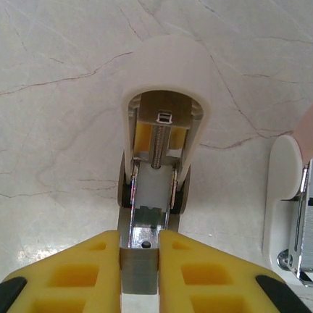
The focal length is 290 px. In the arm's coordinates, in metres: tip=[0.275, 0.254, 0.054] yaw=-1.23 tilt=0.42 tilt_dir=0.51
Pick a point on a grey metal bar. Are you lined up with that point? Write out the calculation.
Grey metal bar: pixel (139, 273)
Where the gripper would land: (138, 247)
Error right in the image ≈ 0.001 m
Error up in the image ≈ -0.007 m
Image right, in the arm's axes = (cos(yaw), sin(yaw)) = (cos(-1.23), sin(-1.23)) = (0.334, -0.942)
Image up, in the arm's axes = (-sin(yaw), cos(yaw)) = (0.942, 0.334)
Move = error right · image right + error up · image up = 0.001 · (0.334, -0.942) + (-0.007) · (0.942, 0.334) = (-0.006, -0.003) m
Goal = tip + move = (0.275, 0.254) + (-0.006, -0.003) = (0.269, 0.251) m
Length of the move = √((-0.006)² + (-0.003)²) = 0.007 m
Lined up (within 0.02 m)? 0.007 < 0.02, so yes
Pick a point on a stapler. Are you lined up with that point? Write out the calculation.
Stapler: pixel (166, 66)
Where the gripper would land: (138, 247)
Error right in the image ≈ 0.009 m
Error up in the image ≈ 0.053 m
Image right, in the arm's axes = (cos(yaw), sin(yaw)) = (cos(-1.23), sin(-1.23)) = (0.334, -0.942)
Image up, in the arm's axes = (-sin(yaw), cos(yaw)) = (0.942, 0.334)
Move = error right · image right + error up · image up = 0.009 · (0.334, -0.942) + 0.053 · (0.942, 0.334) = (0.053, 0.009) m
Goal = tip + move = (0.275, 0.254) + (0.053, 0.009) = (0.328, 0.263) m
Length of the move = √(0.053² + 0.009²) = 0.054 m
Lined up (within 0.02 m)? 0.054 ≥ 0.02, so no
